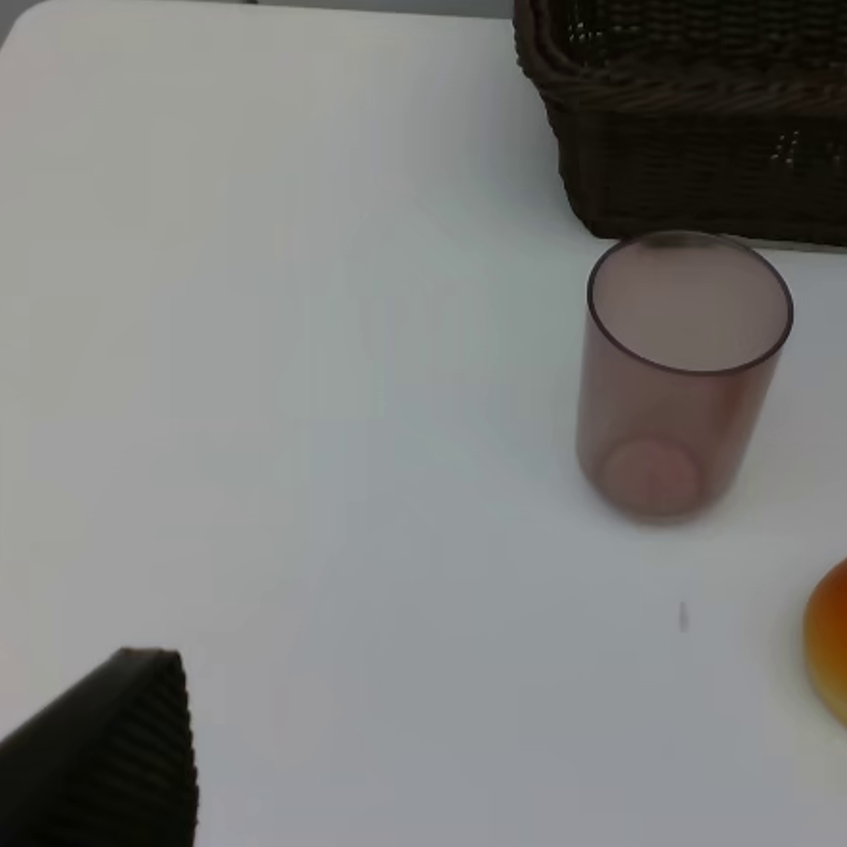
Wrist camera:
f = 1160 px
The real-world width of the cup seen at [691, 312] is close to sixty-five millimetres.
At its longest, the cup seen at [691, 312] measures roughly one hundred nine millimetres.
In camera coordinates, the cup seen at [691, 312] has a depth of four hundred thirty-five millimetres.
